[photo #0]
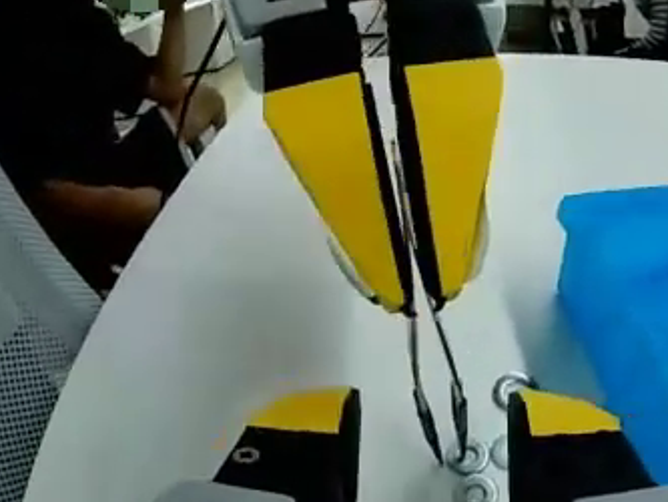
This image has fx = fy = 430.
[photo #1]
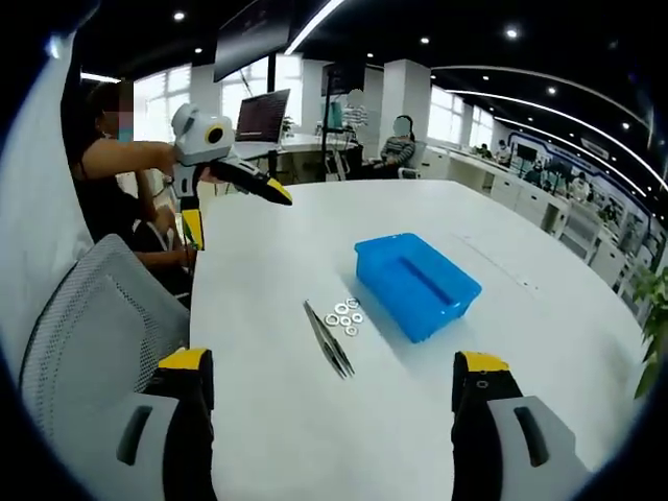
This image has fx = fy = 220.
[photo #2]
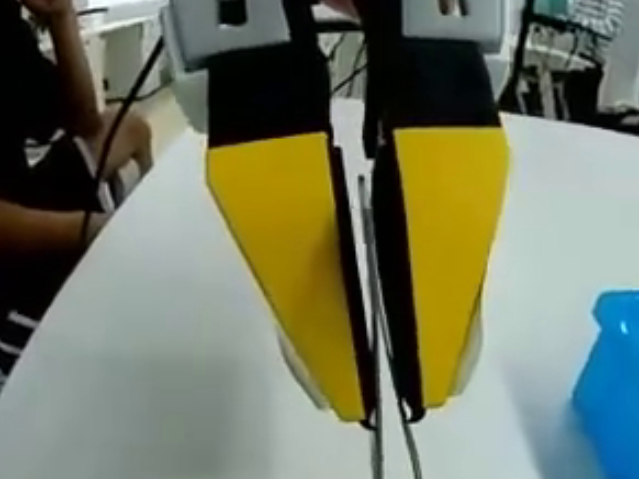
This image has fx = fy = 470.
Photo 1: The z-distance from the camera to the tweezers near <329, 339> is 0.250 m.
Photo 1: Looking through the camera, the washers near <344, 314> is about 0.284 m away.
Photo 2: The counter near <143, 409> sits 0.172 m from the camera.
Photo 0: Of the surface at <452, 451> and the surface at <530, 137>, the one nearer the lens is the surface at <452, 451>.
